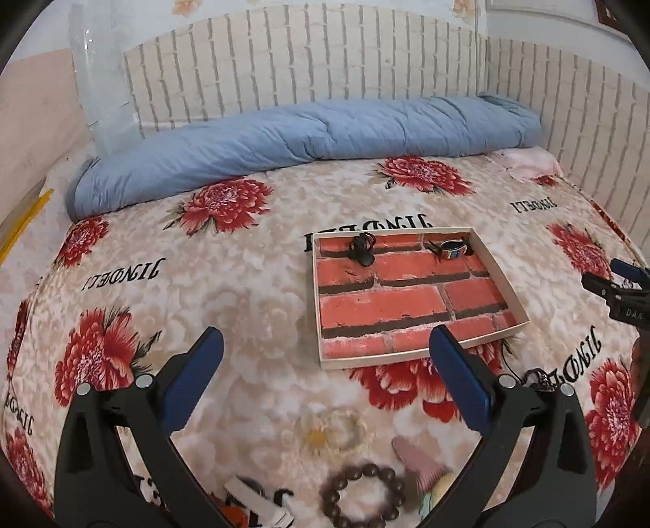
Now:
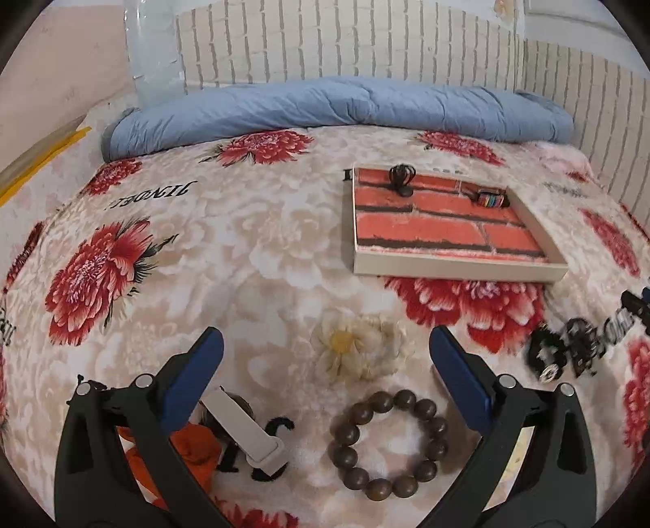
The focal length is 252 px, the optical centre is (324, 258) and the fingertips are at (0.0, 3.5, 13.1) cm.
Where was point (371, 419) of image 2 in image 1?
[347, 485]
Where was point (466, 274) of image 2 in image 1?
[423, 355]
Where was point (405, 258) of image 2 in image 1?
[364, 358]
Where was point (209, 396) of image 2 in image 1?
[229, 482]
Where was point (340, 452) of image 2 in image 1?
[328, 507]
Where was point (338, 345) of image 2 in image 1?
[315, 442]
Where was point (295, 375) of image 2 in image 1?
[287, 459]
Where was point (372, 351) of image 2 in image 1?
[342, 441]
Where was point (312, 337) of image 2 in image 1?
[295, 429]
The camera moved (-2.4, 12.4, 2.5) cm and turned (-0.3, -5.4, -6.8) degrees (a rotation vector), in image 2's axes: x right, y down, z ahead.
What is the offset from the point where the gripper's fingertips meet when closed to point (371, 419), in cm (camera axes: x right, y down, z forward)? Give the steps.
Same point in image 1: (347, 485)
Lens distortion: too large to triangulate
Depth by eye ≈ 16.1 cm
Right of the camera ≈ 3.6 cm
Down from the camera ≈ 12.3 cm
From the fingertips = (right, down, depth) - fingertips = (3.6, 12.3, 16.1) - (0.0, 3.5, 13.1) = (3.6, 8.8, 3.0) cm
Between the fingers? no
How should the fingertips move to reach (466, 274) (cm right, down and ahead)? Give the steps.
Same point in image 1: (423, 355)
Lens distortion: too large to triangulate
Depth by eye ≈ 26.1 cm
Right of the camera ≈ 16.7 cm
Down from the camera ≈ 1.8 cm
From the fingertips = (right, down, depth) - fingertips = (16.7, 1.8, 26.1) - (0.0, 3.5, 13.1) = (16.7, -1.7, 13.0) cm
Between the fingers? no
